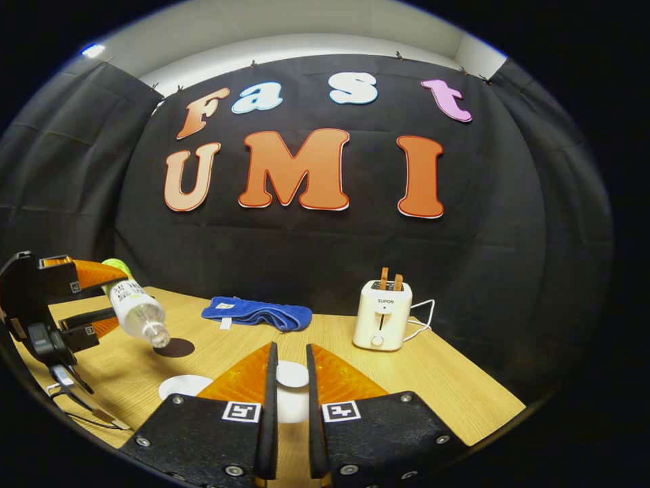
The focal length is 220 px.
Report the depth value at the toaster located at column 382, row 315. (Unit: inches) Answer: about 16.6 in
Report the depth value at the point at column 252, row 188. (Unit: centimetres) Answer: about 65.1 cm
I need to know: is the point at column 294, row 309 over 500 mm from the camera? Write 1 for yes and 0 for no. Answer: 1
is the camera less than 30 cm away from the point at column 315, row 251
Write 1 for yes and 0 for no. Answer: 0
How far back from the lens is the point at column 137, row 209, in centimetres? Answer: about 72.6 cm
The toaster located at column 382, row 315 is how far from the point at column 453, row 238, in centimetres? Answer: about 34.7 cm
